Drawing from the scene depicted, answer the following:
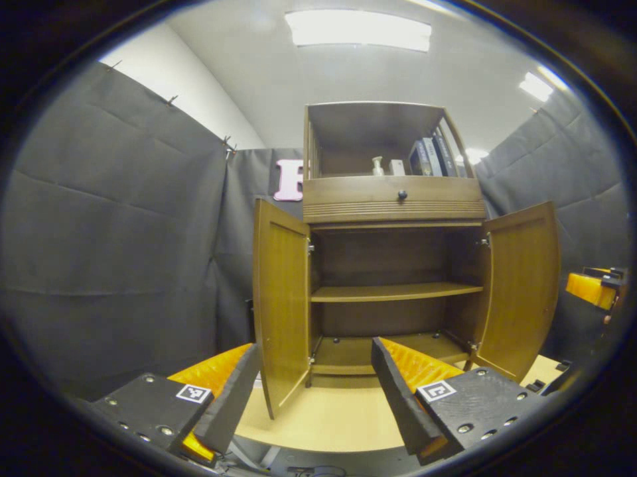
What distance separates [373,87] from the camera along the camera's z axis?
1.699 metres

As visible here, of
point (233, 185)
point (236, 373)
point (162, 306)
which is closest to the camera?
point (236, 373)

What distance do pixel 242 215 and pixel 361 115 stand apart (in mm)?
915

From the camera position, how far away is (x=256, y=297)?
343 mm

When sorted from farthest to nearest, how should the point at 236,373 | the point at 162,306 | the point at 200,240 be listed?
the point at 200,240 → the point at 162,306 → the point at 236,373

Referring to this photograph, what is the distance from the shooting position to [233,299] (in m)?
1.067

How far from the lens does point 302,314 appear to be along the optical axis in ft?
1.825

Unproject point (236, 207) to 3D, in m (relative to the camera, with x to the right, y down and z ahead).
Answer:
(-0.508, -0.219, 1.237)

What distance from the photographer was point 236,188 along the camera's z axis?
128.7 centimetres

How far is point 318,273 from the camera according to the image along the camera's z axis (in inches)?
30.67

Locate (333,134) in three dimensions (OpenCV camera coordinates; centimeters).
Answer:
(7.8, -59.3, 95.1)

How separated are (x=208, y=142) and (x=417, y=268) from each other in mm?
1541

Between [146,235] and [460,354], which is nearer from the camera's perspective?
[460,354]

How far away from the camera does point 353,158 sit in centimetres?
103.8

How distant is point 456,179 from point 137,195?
4.098ft

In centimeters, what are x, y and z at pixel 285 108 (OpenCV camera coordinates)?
(-40.8, -190.0, 222.3)

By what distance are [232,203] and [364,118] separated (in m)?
0.946

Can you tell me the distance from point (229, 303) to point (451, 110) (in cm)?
297.6

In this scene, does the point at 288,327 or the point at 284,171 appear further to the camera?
the point at 284,171

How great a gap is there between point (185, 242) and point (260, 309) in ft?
2.677

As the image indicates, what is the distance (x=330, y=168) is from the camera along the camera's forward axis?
105.7cm

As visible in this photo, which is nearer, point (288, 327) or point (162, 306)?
point (288, 327)

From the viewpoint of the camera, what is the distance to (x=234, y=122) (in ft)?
6.890
